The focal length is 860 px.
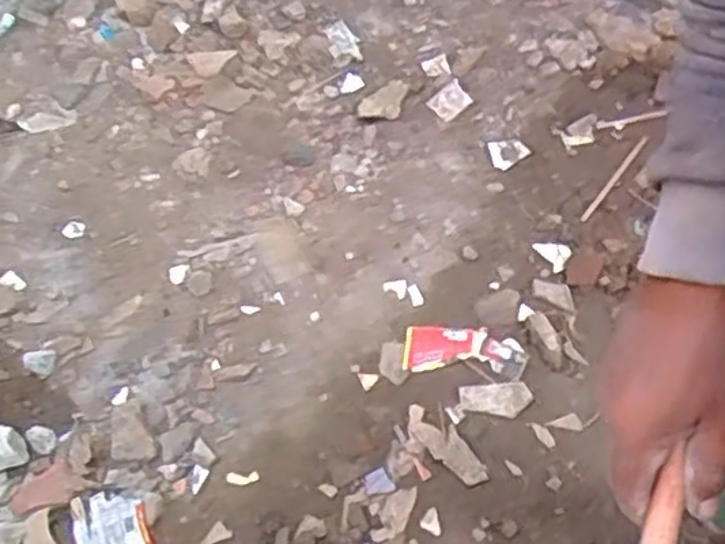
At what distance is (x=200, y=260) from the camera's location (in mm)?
1672

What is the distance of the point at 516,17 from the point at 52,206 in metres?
1.09

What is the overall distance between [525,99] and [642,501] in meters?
1.42

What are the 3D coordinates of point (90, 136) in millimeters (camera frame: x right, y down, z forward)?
(-583, -290, 1874)

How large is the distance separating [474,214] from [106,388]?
74.6 cm

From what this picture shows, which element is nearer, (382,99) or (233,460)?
(233,460)

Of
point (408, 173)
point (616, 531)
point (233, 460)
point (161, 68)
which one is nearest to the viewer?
point (616, 531)

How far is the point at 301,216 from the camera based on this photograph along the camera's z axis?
170.0cm

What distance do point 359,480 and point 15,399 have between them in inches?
25.08

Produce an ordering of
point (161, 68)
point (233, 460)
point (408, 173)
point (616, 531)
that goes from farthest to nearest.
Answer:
point (161, 68) → point (408, 173) → point (233, 460) → point (616, 531)

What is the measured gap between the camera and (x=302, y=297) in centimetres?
159.4

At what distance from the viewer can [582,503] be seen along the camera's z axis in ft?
4.31

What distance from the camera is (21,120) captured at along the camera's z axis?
1921 millimetres

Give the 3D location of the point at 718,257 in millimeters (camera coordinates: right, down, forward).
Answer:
(179, -7, 424)

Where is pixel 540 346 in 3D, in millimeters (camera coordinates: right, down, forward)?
(310, 129, 1480)

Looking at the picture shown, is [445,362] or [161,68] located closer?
[445,362]

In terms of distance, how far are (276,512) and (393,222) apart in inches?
23.44

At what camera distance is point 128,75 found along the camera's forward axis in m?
1.98

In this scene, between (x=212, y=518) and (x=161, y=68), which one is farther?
(x=161, y=68)

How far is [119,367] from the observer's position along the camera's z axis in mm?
1561

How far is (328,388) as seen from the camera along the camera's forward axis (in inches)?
58.63

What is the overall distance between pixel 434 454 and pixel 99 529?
1.780 ft

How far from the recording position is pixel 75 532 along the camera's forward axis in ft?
4.54
